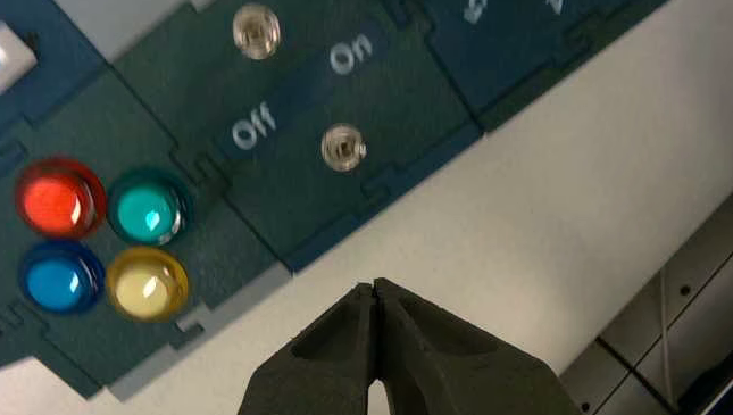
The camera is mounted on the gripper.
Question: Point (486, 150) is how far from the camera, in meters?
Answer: roughly 0.301 meters

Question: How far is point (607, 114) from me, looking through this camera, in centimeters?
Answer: roughly 30.8 centimeters

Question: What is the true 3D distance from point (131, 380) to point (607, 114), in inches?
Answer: roughly 11.8 inches

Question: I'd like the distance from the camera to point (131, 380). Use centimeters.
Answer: roughly 21.4 centimeters

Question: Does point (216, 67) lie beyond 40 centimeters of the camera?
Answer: no

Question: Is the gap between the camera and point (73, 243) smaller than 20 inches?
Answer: yes

